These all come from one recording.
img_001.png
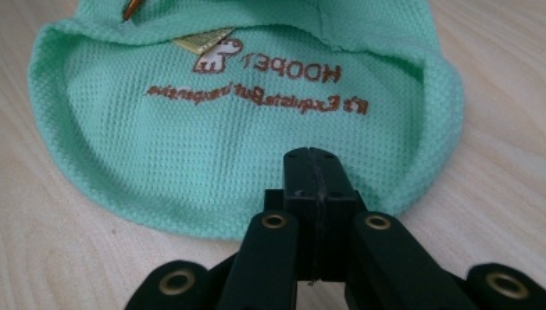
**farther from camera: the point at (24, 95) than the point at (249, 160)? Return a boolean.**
true

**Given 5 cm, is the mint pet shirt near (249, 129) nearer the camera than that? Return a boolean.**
false

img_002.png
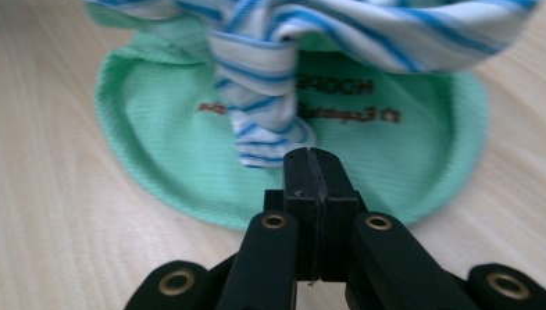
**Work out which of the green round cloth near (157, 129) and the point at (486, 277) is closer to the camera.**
point at (486, 277)

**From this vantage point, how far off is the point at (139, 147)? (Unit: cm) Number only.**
15.2

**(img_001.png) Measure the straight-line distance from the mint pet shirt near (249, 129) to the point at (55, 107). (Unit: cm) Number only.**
7.8

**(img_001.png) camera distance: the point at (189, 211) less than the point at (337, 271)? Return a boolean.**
false

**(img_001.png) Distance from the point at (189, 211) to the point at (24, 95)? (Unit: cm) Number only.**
12.2

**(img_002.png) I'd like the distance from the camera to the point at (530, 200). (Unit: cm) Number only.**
11.8

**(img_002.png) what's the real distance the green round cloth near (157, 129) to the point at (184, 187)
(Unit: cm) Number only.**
3.7

